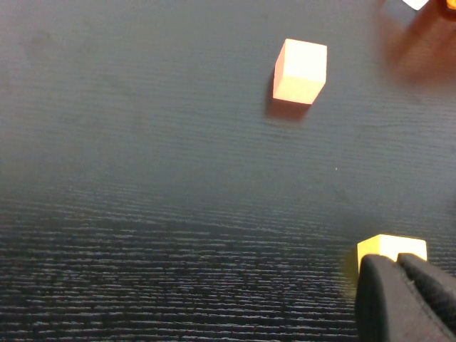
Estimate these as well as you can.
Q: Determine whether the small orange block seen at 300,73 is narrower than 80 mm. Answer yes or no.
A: Yes
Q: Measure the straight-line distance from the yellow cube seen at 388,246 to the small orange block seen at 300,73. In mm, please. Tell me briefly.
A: Approximately 158 mm.
